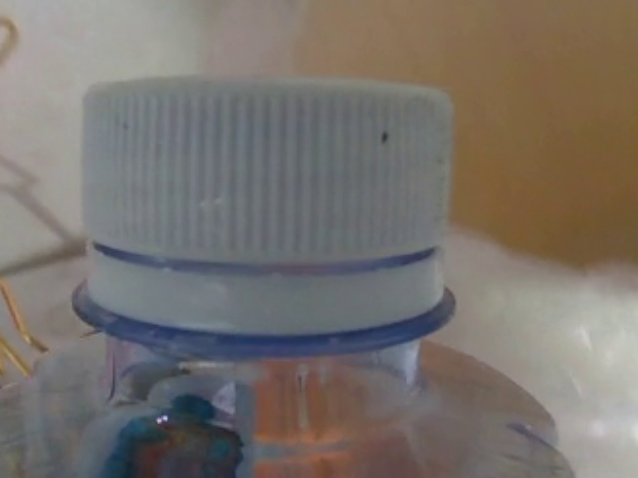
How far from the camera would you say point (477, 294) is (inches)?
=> 7.9 in, roughly.
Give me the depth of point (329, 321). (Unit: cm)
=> Maybe 8.1 cm.
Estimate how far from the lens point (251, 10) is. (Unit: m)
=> Somewhere near 0.506 m.
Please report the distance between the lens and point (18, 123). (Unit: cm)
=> The camera is 57.8 cm from point (18, 123).
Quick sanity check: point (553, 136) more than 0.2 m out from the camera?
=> Yep.
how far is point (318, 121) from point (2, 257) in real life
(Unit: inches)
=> It comes to 28.4 in.
